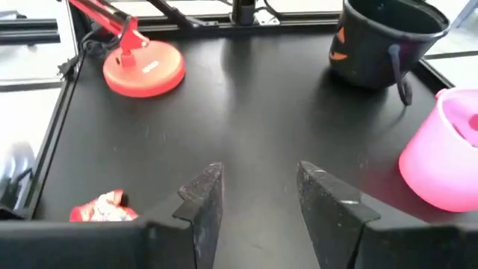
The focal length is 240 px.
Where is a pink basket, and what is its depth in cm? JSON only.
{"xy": [438, 157], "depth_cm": 29.8}
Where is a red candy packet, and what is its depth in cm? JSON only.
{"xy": [103, 209], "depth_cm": 28.7}
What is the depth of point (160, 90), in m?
0.432
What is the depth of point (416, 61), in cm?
42.2
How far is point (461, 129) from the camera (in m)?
0.361
